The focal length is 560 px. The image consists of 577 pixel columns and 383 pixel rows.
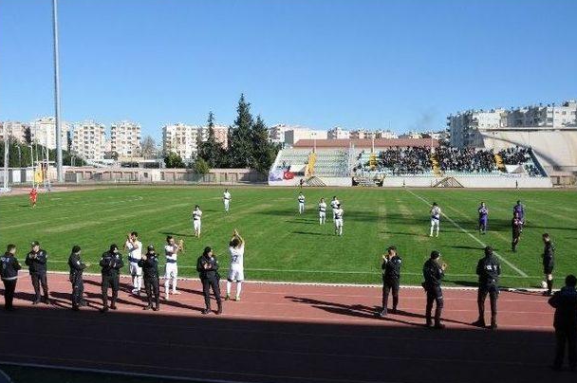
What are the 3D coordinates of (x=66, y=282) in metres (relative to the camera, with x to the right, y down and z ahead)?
(-6.56, 2.71, 16.61)

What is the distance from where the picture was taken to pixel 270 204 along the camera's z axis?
138ft

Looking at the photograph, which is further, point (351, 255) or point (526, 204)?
point (526, 204)

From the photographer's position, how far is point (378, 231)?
2599cm

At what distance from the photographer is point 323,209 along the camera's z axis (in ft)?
94.2

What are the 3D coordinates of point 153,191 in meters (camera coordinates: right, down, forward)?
(-14.72, -0.05, 60.97)

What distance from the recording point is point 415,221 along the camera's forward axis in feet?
98.9

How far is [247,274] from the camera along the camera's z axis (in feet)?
57.0

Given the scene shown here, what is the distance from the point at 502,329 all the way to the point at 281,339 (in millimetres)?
4711

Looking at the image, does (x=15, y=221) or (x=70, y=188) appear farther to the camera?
(x=70, y=188)

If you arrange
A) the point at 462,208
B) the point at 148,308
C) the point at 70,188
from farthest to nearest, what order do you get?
the point at 70,188
the point at 462,208
the point at 148,308

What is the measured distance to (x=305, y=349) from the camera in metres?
10.7

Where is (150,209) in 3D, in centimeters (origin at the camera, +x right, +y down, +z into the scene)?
(-932, 125, 3780)

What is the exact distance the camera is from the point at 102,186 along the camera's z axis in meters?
72.1

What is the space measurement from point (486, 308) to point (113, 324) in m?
8.76

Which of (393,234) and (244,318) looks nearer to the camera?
(244,318)

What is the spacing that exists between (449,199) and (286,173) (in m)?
31.1

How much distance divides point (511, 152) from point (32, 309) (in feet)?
231

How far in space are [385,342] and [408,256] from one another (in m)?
9.32

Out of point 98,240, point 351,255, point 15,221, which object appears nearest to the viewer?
point 351,255

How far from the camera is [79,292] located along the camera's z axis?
1377 centimetres

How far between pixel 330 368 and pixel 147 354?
347 centimetres

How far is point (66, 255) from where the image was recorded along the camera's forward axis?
20719 mm
